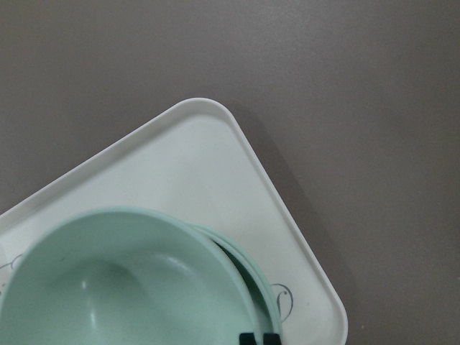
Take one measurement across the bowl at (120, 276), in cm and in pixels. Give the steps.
Actual size: about 13.5 cm
Opposite edges: (12, 276), (241, 276)
Size in the image = 241 - 12 = 229 px
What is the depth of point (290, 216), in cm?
24.5
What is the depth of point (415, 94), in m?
0.245
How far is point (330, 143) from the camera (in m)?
0.253
